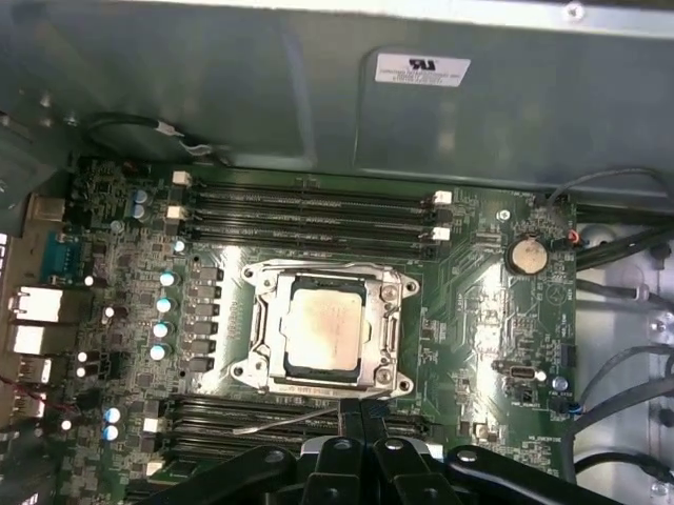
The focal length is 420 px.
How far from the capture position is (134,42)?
0.139 metres

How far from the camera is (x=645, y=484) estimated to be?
243 millimetres

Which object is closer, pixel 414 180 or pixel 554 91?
pixel 554 91

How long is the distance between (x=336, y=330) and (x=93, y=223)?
0.529ft

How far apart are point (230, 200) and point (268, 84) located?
0.101 m

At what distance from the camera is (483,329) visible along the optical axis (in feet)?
0.795

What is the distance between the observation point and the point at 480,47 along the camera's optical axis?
0.419 feet

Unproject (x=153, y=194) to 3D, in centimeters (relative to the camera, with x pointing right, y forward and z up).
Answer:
(-11.1, 25.4, 4.0)

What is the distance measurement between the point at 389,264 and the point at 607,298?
141mm

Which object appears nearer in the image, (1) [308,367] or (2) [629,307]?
(1) [308,367]

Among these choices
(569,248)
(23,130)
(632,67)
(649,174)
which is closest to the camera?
(632,67)

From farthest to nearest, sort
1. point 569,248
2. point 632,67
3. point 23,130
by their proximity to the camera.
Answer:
point 569,248
point 23,130
point 632,67

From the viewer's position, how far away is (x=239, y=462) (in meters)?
0.102

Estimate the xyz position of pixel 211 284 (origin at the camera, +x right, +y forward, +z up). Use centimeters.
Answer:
(-7.3, 24.5, -1.5)

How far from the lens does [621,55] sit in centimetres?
12.3

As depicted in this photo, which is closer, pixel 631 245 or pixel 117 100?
pixel 117 100

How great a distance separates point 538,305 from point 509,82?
14.6cm

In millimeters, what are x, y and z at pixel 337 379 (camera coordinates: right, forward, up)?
(1, 234, -68)

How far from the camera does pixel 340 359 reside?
0.233 m

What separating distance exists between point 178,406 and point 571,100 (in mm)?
239

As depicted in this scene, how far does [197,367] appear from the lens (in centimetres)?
23.5

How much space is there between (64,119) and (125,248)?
7.9 centimetres

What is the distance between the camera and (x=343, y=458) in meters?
0.104
